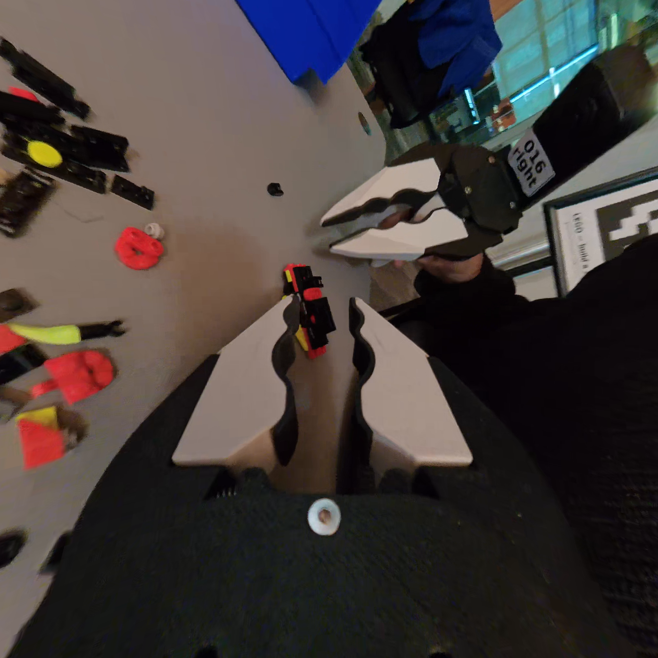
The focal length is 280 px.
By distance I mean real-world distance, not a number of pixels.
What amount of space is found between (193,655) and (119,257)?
0.131 metres

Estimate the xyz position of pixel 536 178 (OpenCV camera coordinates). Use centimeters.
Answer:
(15.1, -10.9, 20.0)

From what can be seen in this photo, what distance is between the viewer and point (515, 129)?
10.708 feet

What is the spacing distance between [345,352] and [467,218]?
140 mm

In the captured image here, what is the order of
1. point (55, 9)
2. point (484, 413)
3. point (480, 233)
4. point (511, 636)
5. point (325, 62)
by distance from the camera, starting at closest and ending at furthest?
1. point (511, 636)
2. point (484, 413)
3. point (55, 9)
4. point (480, 233)
5. point (325, 62)

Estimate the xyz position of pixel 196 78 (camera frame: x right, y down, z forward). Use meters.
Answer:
(-0.085, -0.161, 0.177)

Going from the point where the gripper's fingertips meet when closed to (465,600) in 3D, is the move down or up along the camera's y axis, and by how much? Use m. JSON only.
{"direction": "down", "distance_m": 0.055}

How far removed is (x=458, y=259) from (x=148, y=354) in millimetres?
202

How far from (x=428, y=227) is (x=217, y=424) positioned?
0.184 metres

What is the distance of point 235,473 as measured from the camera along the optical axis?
0.209 ft

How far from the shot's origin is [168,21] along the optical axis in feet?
0.562

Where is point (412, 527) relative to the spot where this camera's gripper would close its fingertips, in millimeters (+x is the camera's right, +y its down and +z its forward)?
(15, 50, -104)

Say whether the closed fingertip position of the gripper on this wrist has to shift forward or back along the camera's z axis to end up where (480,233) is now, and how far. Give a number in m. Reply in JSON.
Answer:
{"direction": "forward", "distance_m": 0.053}

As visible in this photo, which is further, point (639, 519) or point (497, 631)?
point (639, 519)

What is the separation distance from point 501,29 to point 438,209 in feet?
19.339

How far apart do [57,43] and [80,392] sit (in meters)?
0.152

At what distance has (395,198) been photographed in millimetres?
199

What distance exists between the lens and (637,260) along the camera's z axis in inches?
9.56

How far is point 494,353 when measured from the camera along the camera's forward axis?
25.3 centimetres

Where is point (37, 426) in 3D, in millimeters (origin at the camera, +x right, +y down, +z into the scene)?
(-88, 29, 83)

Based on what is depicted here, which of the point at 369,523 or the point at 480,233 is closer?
the point at 369,523

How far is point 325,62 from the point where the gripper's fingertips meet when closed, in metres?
0.252

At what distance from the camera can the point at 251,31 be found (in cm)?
24.0

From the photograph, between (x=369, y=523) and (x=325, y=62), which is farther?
(x=325, y=62)

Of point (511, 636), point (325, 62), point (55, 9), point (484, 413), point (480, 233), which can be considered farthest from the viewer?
point (325, 62)

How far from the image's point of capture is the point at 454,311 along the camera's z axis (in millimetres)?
328

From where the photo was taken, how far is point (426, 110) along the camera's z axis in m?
1.954
